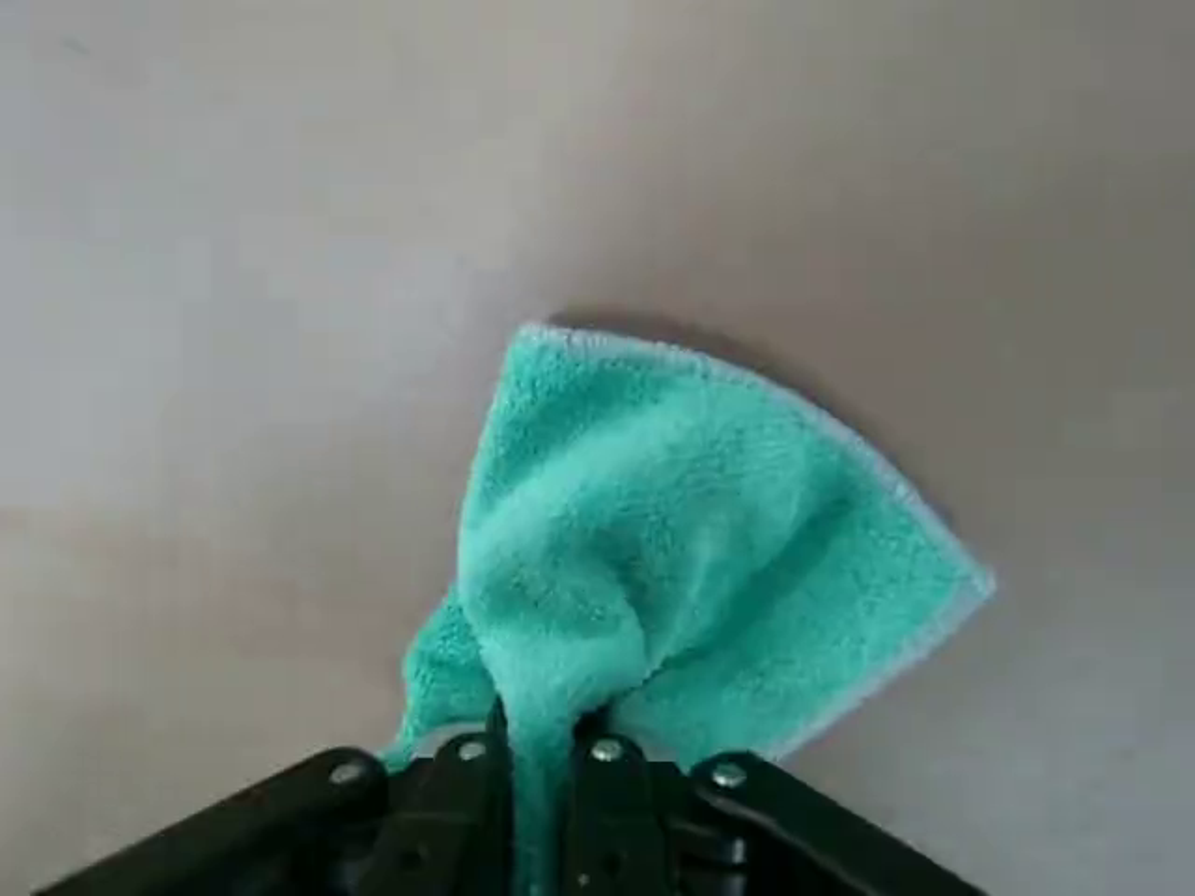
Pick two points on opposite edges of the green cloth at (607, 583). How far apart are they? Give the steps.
Actual span: about 8.3 cm
Endpoints: (476, 458), (784, 752)
Span in pixels = sqrt((784 - 476)^2 + (752 - 458)^2) = 426 px
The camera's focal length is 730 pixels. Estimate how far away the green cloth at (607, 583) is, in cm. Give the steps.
Distance = focal length * actual span / span in pixels = 730 * 8.3 / 426 = 14.2 cm
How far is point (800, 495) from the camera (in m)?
0.136
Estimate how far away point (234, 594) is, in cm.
18.0
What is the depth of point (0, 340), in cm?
17.3
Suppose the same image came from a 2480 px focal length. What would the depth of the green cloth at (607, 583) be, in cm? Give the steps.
Distance = focal length * actual span / span in pixels = 2480 * 8.3 / 426 = 48.3 cm
